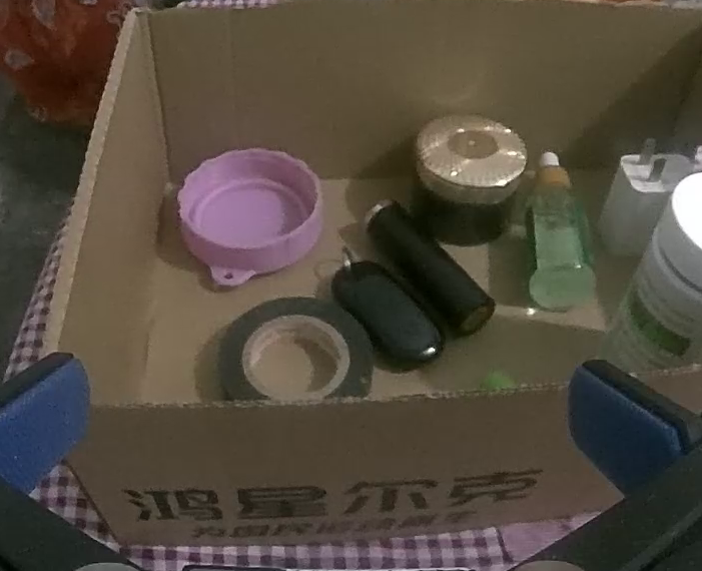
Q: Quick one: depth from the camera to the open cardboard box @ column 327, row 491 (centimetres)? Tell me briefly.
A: 24.4 centimetres.
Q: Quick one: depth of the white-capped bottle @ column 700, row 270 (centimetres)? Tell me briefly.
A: 23.9 centimetres.
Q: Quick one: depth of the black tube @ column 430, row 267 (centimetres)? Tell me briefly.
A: 34.2 centimetres.
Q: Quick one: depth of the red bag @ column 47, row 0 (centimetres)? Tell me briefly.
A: 88.8 centimetres.
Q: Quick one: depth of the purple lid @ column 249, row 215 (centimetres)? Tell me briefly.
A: 37.1 centimetres.
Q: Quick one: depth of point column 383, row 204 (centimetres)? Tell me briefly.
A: 36.6 centimetres.
